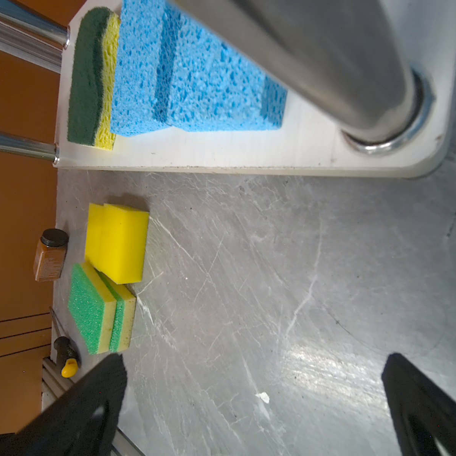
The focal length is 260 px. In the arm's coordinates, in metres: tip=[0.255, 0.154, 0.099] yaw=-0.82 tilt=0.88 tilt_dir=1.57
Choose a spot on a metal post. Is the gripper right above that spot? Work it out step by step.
Metal post: at (325, 45)
Going straight down, the gripper lands at: (346, 316)
Offset right in the picture: about 0.045 m (measured parallel to the ground, though from here the point appears left of the landing spot)
Offset up in the picture: about 0.077 m
Picture right, in the arm's axes = (cos(yaw), sin(yaw)) = (cos(-0.82), sin(-0.82)) = (0.682, -0.731)
Picture up, in the arm's axes = (-sin(yaw), cos(yaw)) = (0.731, 0.682)
Move = offset right * picture right + offset up * picture up = 0.045 * (0.682, -0.731) + 0.077 * (0.731, 0.682) = (0.087, 0.020) m
Target = tip + move = (0.255, 0.154) + (0.087, 0.020) = (0.342, 0.174) m
Length of the move = sqrt(0.087^2 + 0.020^2) = 0.089 m
Lined up (within 0.02 m)? 0.089 >= 0.02, so no
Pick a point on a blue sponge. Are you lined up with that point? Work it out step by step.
Blue sponge: at (203, 91)
Going straight down, the gripper lands at: (346, 316)
Offset right in the picture: about -0.039 m
Offset up in the picture: about 0.115 m
Picture right, in the arm's axes = (cos(yaw), sin(yaw)) = (cos(-0.82), sin(-0.82)) = (0.682, -0.731)
Picture up, in the arm's axes = (-sin(yaw), cos(yaw)) = (0.731, 0.682)
Move = offset right * picture right + offset up * picture up = -0.039 * (0.682, -0.731) + 0.115 * (0.731, 0.682) = (0.057, 0.107) m
Target = tip + move = (0.255, 0.154) + (0.057, 0.107) = (0.312, 0.261) m
Length of the move = sqrt(0.057^2 + 0.107^2) = 0.121 m
Lined up (within 0.02 m)? 0.121 >= 0.02, so no
